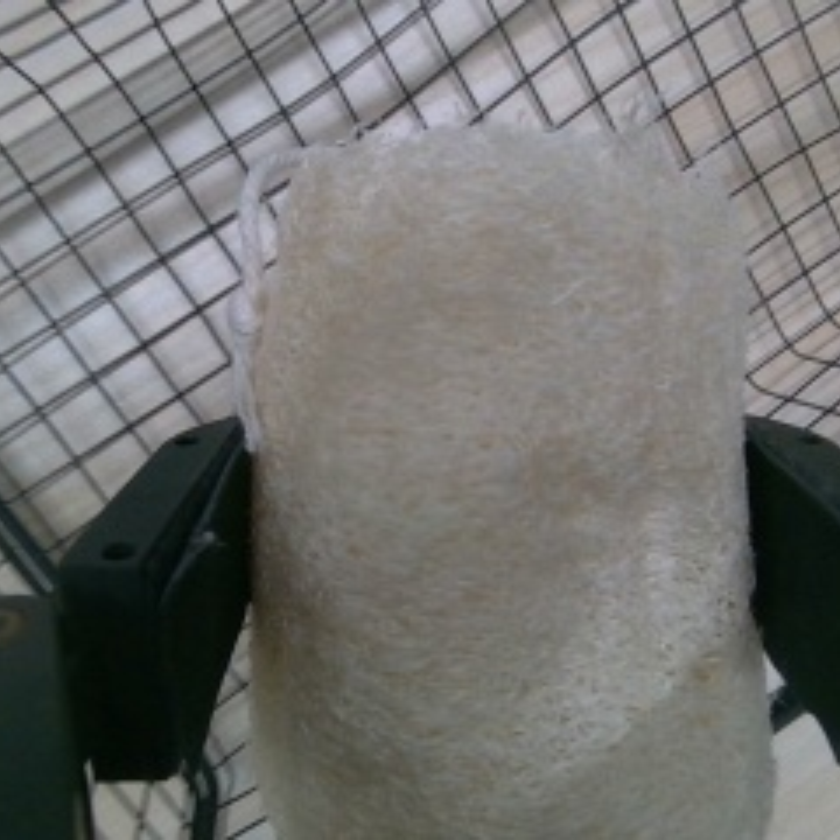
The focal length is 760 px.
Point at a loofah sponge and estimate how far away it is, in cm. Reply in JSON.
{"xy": [505, 652], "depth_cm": 7.7}
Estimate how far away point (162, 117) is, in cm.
15.5
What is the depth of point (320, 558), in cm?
8.1
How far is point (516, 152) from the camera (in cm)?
7.8
